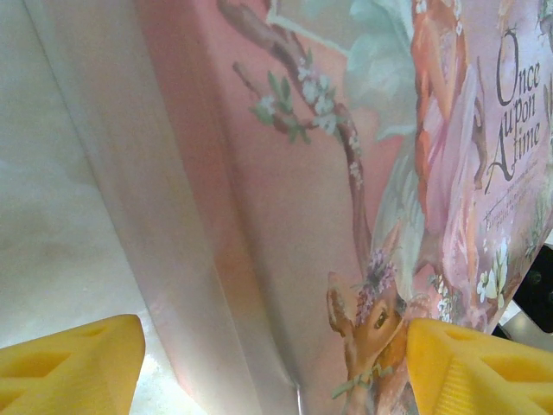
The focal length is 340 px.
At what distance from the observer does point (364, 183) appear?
2.69 inches

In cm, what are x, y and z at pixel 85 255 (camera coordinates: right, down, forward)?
(-6.3, 1.5, 11.4)

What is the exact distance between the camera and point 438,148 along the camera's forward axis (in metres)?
0.091

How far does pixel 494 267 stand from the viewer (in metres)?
0.139

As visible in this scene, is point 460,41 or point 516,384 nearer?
point 516,384

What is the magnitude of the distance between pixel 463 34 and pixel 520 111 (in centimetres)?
6.6

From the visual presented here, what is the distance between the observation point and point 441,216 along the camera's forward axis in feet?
0.319

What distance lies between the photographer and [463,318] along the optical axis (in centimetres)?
12.0

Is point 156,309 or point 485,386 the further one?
point 156,309

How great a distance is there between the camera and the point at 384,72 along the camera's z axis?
0.230ft

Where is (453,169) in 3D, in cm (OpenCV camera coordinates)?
(5.4, -1.2, 10.0)

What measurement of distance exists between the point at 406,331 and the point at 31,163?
0.119m

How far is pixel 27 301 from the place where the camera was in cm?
10.4

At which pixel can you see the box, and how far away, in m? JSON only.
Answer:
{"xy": [285, 173], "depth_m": 0.056}

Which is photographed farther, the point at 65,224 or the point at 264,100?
the point at 65,224

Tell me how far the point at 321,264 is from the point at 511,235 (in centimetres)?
13.2

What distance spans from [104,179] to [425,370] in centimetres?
10.8

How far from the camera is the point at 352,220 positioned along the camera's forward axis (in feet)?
0.220
